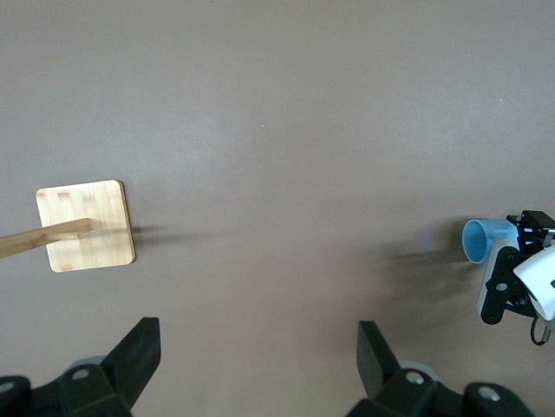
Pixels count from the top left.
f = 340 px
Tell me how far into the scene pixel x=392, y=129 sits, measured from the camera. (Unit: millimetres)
About 609 millimetres
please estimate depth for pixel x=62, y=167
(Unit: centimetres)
About 62.0 centimetres
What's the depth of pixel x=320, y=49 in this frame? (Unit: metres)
About 0.592 metres
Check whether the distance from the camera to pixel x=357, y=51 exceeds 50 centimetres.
Yes
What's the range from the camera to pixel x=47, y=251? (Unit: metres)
About 0.641 metres
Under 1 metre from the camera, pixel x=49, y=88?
Yes
